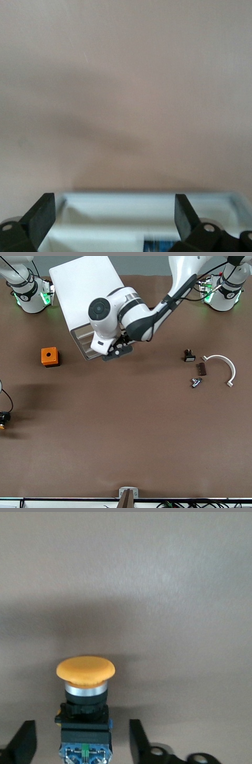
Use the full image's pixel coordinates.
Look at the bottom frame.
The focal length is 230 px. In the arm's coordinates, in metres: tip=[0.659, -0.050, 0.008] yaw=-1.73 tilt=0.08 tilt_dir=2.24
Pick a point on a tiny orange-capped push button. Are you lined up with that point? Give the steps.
Tiny orange-capped push button: at (84, 713)
Going straight down, the gripper lands at: (82, 728)
Gap right in the image ~ 0.004 m
Gap up in the image ~ 0.019 m
Image right, in the arm's axes = (cos(yaw), sin(yaw)) = (cos(-1.73), sin(-1.73)) = (-0.159, -0.987)
Image up, in the arm's axes = (-sin(yaw), cos(yaw)) = (0.987, -0.159)
Move = gap right * image right + gap up * image up = 0.004 * (-0.159, -0.987) + 0.019 * (0.987, -0.159) = (0.018, -0.007) m
New position = tip + move = (0.659, -0.050) + (0.018, -0.007) = (0.677, -0.057) m
Distance to move = sqrt(0.018**2 + (-0.007)**2) = 0.019 m
Lined up (within 0.02 m)? 0.019 < 0.02, so yes
